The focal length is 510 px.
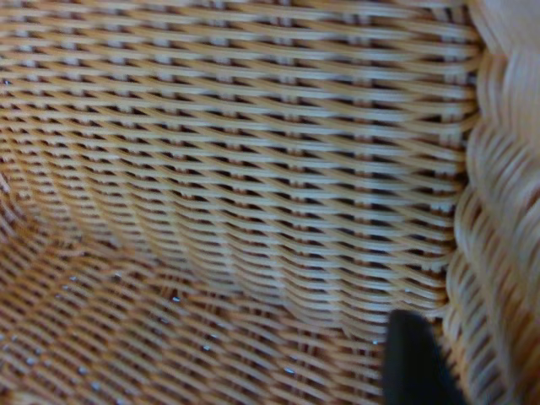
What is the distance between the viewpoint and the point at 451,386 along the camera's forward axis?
92 mm

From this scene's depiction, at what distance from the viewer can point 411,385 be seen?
9.2 centimetres

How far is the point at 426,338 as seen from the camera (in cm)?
10.8
